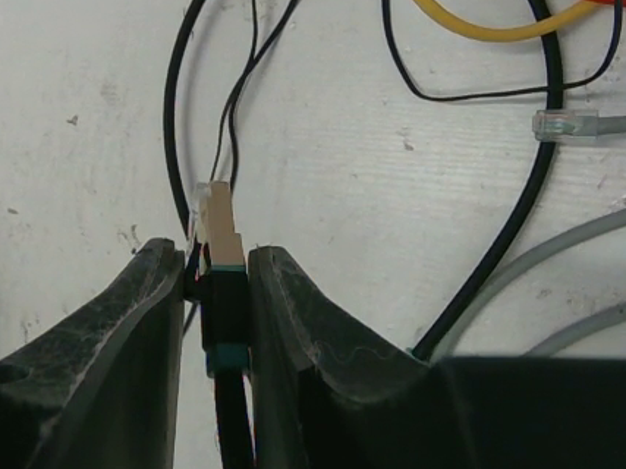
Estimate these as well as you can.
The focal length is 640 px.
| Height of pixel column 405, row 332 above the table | 0 mm |
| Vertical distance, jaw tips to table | 174 mm |
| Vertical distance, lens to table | 295 mm |
